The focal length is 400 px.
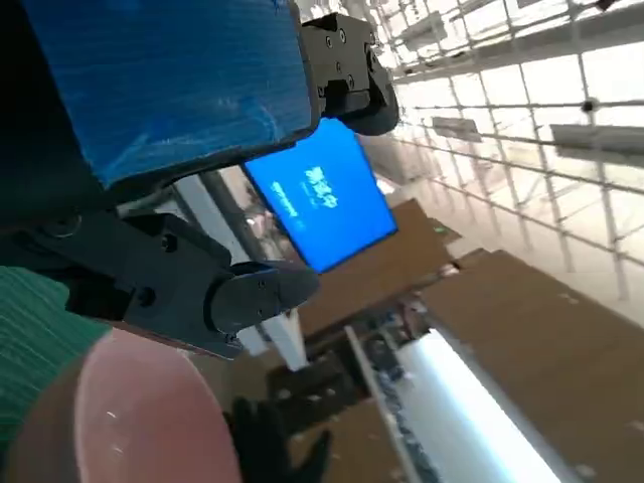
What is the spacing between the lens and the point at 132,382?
35.9 cm

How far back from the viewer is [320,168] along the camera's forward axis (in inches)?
45.98

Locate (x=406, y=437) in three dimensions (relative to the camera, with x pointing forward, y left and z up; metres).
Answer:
(2.512, -0.546, -1.236)

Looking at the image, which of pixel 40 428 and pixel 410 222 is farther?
pixel 410 222

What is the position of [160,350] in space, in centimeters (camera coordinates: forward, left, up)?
(37.0, 15.1, -10.0)

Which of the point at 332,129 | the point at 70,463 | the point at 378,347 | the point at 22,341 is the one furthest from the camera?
the point at 378,347

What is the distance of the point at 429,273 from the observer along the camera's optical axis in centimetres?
369.1

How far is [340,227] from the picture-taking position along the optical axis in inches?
50.57

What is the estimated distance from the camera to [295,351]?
1220mm

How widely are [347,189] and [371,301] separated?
2.48m

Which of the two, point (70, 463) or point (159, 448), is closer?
point (70, 463)

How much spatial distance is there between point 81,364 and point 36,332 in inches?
4.21

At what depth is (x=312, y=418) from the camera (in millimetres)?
2760

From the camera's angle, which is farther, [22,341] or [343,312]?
[343,312]

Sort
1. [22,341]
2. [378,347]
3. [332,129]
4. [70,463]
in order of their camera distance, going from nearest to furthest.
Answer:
[70,463]
[22,341]
[332,129]
[378,347]

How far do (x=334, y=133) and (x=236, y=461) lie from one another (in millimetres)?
921

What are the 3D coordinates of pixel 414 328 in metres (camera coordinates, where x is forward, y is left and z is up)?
(3.414, -0.808, -0.730)

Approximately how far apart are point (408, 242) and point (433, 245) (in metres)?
0.25

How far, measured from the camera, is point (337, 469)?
2.30 meters

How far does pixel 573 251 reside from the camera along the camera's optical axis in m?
3.68

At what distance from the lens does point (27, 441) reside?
0.773ft

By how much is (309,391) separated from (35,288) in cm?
286.1

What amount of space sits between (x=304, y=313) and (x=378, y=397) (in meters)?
1.08
